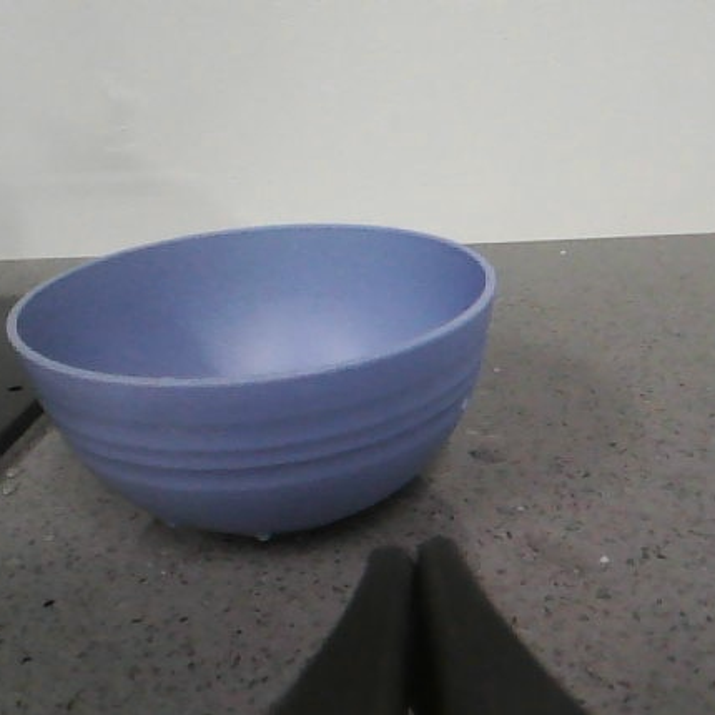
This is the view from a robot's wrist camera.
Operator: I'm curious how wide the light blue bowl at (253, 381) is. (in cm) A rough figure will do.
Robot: 12 centimeters.
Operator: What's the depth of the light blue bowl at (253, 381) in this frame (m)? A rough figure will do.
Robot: 0.19 meters.
